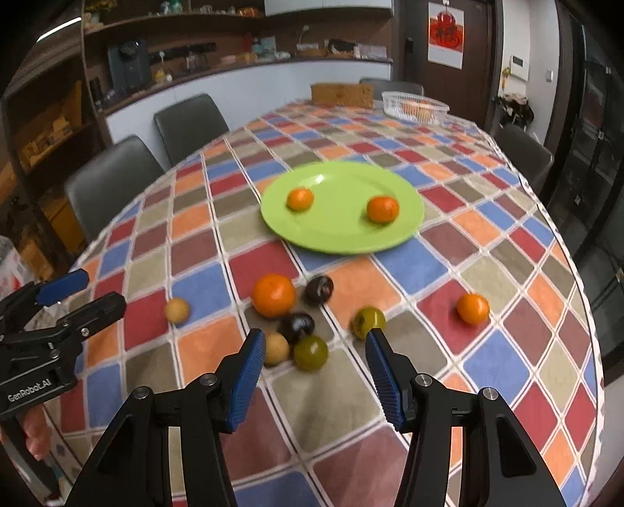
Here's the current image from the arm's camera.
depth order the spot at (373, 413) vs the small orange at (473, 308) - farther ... the small orange at (473, 308)
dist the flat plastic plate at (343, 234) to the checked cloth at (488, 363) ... 21.3 cm
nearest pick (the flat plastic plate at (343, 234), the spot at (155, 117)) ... the flat plastic plate at (343, 234)
